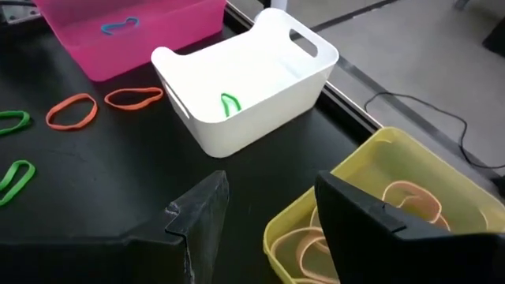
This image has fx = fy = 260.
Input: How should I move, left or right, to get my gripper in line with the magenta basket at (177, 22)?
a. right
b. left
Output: b. left
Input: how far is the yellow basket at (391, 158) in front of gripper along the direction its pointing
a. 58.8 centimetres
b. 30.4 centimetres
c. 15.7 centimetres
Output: c. 15.7 centimetres
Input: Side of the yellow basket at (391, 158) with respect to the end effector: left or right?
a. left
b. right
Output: b. right
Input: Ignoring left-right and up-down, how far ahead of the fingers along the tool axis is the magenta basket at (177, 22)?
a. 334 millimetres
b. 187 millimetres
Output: a. 334 millimetres
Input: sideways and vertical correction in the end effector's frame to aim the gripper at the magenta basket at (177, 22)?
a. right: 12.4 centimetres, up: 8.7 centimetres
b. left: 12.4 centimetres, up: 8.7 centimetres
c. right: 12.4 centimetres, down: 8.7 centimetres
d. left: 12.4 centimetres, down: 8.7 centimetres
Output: b. left: 12.4 centimetres, up: 8.7 centimetres
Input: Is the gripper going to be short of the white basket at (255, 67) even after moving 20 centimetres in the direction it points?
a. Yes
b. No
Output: a. Yes
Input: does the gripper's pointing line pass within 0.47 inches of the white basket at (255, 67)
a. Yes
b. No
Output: b. No
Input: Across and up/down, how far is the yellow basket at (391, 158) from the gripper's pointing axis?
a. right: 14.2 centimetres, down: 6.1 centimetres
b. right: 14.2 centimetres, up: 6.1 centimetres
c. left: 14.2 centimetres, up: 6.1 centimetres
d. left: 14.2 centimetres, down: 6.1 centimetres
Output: a. right: 14.2 centimetres, down: 6.1 centimetres
